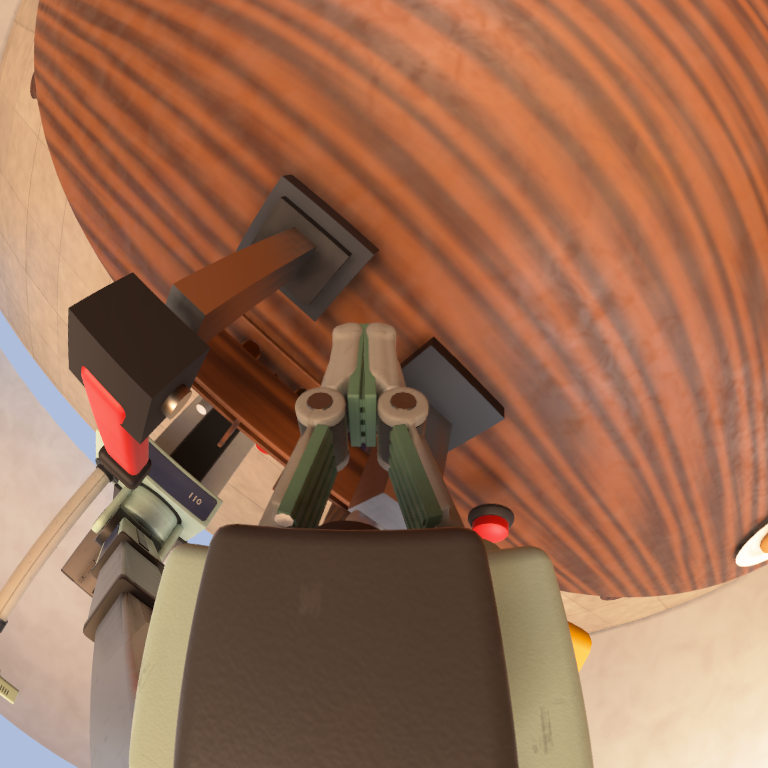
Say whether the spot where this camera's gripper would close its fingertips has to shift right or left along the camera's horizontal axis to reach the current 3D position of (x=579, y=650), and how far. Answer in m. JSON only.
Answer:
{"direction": "right", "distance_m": 0.097}

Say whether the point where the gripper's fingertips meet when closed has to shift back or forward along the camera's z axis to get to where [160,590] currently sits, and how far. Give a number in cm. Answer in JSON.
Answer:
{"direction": "back", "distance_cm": 9.1}

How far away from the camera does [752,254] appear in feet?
0.71

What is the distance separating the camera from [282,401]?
0.41m

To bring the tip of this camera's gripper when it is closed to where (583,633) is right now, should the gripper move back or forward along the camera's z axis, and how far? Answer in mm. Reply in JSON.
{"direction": "back", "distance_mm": 18}

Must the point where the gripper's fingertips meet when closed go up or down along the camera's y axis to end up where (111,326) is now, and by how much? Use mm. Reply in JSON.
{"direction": "up", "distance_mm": 24}

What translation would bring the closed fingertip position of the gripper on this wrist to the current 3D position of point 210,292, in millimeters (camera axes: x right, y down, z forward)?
(-108, -54, 73)

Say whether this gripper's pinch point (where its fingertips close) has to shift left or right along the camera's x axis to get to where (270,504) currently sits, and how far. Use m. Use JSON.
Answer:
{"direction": "left", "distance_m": 0.021}

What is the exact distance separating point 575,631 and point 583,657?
20mm

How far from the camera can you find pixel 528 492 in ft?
1.64

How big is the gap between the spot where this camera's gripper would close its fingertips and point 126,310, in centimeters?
13.9

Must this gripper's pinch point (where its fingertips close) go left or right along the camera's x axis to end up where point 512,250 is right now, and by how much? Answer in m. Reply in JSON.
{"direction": "right", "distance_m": 0.135}

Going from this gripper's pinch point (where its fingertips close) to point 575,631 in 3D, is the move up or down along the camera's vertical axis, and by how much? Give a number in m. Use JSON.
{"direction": "down", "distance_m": 0.117}

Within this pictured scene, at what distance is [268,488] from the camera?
2.21m

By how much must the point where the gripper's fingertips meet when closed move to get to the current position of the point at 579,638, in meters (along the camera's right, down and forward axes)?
(0.096, 0.122, -0.023)

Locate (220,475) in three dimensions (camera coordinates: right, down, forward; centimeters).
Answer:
(-52.3, 29.3, 102.0)

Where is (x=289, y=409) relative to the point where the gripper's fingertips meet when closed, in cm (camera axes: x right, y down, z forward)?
(-10.6, 3.7, 27.8)

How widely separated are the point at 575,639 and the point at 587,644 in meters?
0.01

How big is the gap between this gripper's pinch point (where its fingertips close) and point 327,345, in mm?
314
